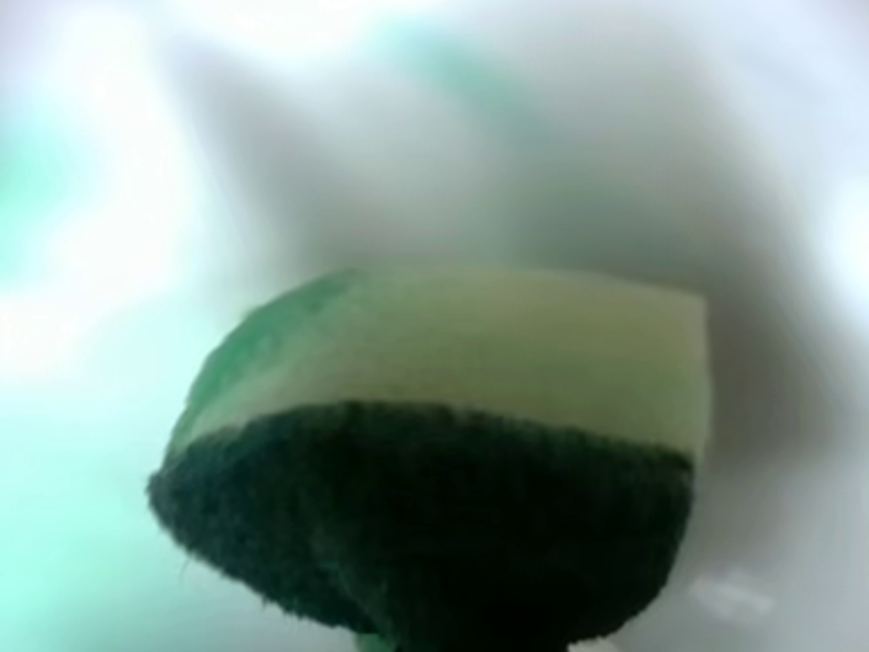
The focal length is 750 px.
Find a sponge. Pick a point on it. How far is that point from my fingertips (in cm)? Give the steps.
Where the fingertips would meet: at (479, 651), depth ≈ 9.5 cm
Sponge: at (426, 474), depth ≈ 7.8 cm
Forward = object depth − fingertip depth = 7.8 − 9.5 = -1.7 cm
Right of the fingertips ≈ -0.5 cm
Down from the fingertips ≈ -2.5 cm
Straight-line distance = √(forward² + right² + down²) = √((-1.7)² + (-0.5)² + (-2.5)²) = 3.1 cm
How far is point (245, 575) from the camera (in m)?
0.093
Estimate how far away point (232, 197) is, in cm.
8.9
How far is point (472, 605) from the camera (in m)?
0.081
